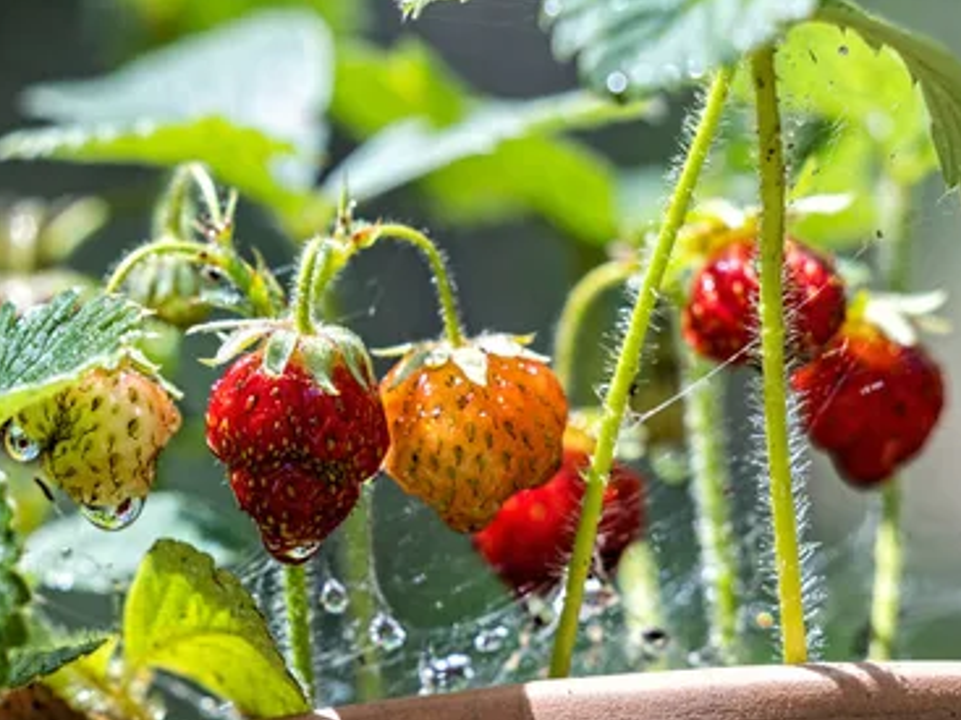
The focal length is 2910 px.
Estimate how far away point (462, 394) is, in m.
0.227
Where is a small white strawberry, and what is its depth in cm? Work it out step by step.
Location: (100, 441)
Opposite edges: (45, 469), (171, 401)
Size in the image = sqrt((171 - 45)**2 + (469 - 401)**2) = 143 px
Real size ~ 1.1 cm
Depth = focal length * real size / size in the image = 2910 * 1.1 / 143 = 22.4 cm
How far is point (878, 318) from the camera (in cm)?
25.4
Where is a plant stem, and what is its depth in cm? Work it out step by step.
Location: (779, 357)
Opposite edges: (763, 48), (789, 661)
Size in the image = sqrt((789 - 763)**2 + (661 - 48)**2) = 614 px
Real size ~ 4.7 cm
Depth = focal length * real size / size in the image = 2910 * 4.7 / 614 = 22.3 cm
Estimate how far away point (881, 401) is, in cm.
25.4
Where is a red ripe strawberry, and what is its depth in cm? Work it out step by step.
Location: (299, 435)
Opposite edges: (289, 561), (305, 336)
Size in the image = sqrt((305 - 289)**2 + (561 - 336)**2) = 226 px
Real size ~ 1.7 cm
Depth = focal length * real size / size in the image = 2910 * 1.7 / 226 = 21.9 cm
